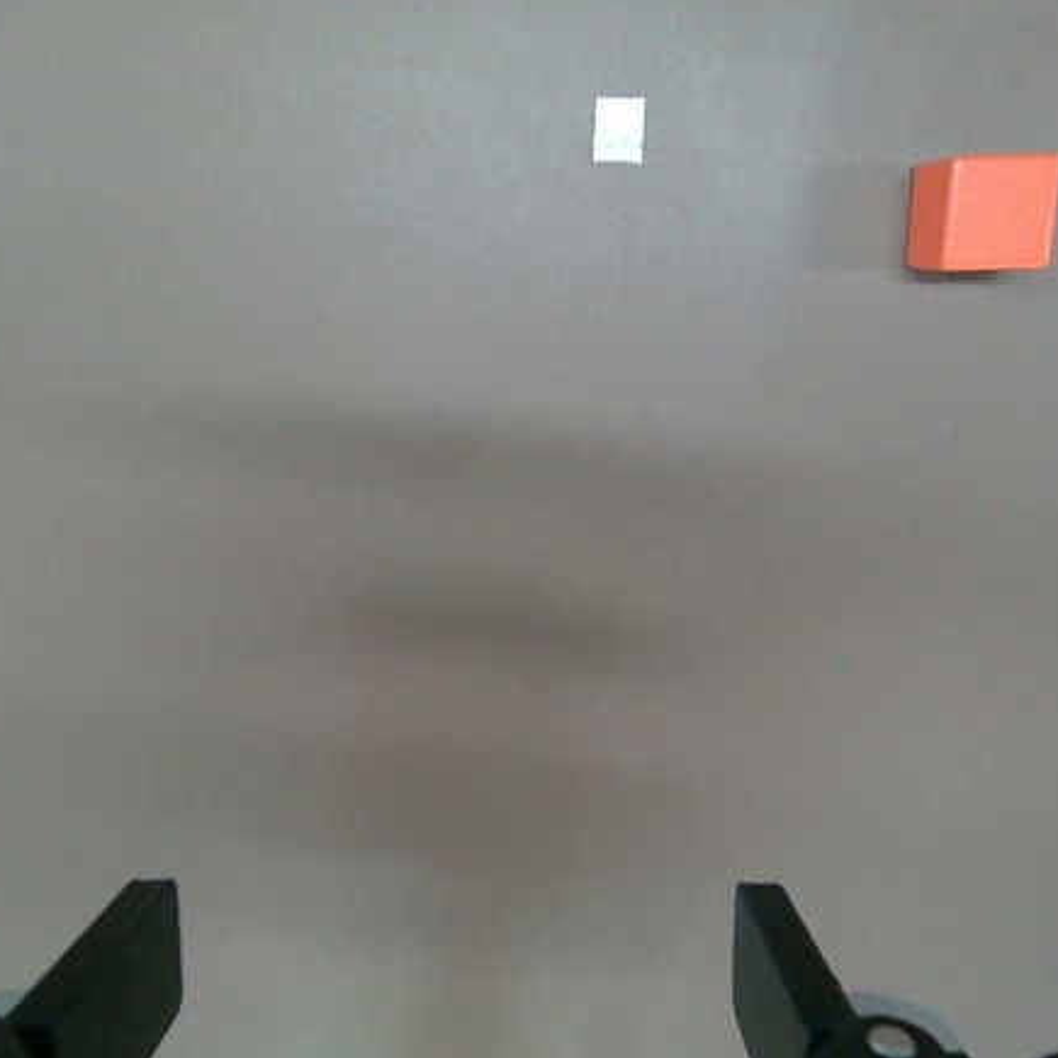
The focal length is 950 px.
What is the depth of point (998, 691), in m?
0.544
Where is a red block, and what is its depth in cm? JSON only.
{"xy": [983, 210], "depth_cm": 42.7}
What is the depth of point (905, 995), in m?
0.608
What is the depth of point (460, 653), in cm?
54.6
